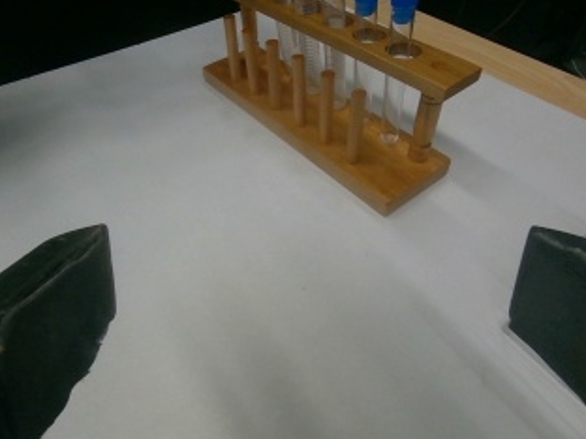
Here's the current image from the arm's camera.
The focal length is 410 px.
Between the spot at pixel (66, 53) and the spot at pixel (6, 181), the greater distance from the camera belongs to the spot at pixel (66, 53).
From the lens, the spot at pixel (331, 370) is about 21cm away.
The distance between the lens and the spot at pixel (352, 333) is 23cm.
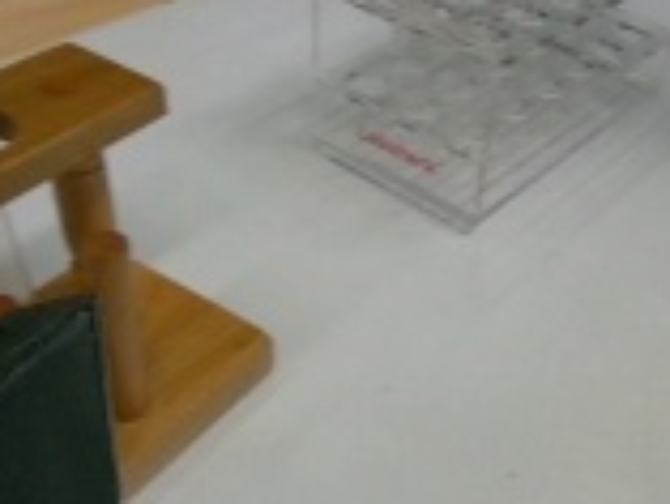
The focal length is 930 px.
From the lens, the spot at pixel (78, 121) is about 23cm away.
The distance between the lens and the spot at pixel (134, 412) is 25cm.
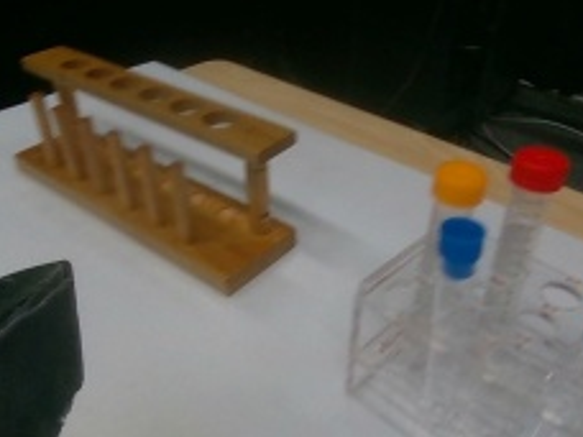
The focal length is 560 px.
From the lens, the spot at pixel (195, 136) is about 34cm away.
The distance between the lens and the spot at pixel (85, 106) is 56cm.
